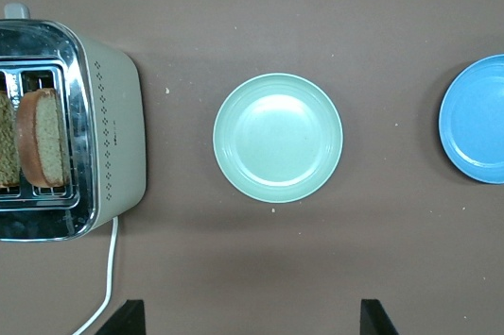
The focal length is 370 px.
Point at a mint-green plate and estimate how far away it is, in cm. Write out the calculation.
Pixel: (277, 129)
Endpoints: (232, 92), (323, 183)
Span in the image = √((323 − 232)² + (183 − 92)²) = 129 px
Physical span ≈ 19.7 cm
Distance = focal length × physical span / span in the image = 370 × 19.7 / 129 = 56.5 cm
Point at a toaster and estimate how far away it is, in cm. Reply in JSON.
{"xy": [23, 54], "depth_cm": 38.9}
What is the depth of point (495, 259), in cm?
60.8
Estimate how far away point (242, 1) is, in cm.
55.7
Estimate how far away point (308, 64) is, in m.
0.569
